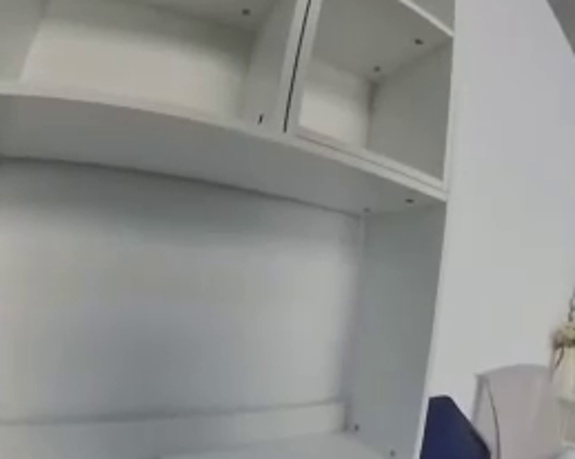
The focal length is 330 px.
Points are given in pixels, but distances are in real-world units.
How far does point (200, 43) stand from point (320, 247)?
46.6 cm

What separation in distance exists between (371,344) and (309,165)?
38.1 centimetres

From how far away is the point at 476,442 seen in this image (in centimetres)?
74.5

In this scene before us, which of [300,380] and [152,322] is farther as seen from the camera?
[300,380]

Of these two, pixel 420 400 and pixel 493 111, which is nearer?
pixel 420 400

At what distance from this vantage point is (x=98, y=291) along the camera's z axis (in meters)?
0.558

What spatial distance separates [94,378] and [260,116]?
49.6 centimetres

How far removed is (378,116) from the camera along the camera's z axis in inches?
29.90

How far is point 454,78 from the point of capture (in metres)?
0.572

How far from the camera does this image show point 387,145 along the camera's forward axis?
27.71 inches

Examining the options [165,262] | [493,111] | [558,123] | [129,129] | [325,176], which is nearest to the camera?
[129,129]

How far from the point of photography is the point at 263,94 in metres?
0.496

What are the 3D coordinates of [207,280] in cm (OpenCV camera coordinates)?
(-14.7, 8.9, 62.6)

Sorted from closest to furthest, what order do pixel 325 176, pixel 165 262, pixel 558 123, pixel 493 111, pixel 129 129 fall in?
pixel 129 129 < pixel 325 176 < pixel 165 262 < pixel 493 111 < pixel 558 123

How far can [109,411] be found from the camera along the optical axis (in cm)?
52.7

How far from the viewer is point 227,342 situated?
0.621m

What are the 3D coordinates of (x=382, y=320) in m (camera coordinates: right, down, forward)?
(0.185, 0.176, 0.626)

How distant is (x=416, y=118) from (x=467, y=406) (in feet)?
2.860

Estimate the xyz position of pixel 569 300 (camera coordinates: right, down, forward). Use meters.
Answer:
(1.306, 0.258, 1.195)

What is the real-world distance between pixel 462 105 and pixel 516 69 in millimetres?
441

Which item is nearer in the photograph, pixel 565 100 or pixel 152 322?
pixel 152 322

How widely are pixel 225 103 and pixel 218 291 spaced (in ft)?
1.148

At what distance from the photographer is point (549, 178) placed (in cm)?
115.0
